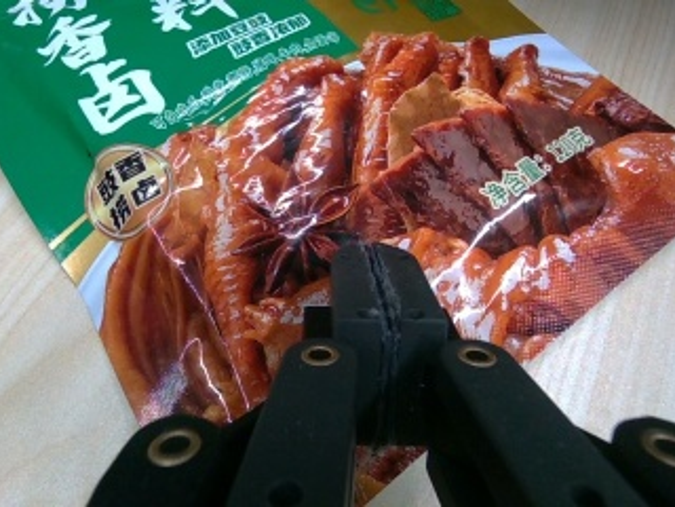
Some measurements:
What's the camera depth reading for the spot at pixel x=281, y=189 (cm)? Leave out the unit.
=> 11.7
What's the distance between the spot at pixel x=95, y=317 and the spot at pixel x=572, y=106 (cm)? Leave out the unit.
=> 14.6
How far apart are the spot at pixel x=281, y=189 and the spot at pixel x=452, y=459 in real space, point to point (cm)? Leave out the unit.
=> 7.5
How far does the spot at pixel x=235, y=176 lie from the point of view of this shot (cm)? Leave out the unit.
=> 11.8
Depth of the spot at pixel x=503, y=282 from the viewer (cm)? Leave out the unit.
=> 11.2
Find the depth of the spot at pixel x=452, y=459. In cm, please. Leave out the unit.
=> 6.8
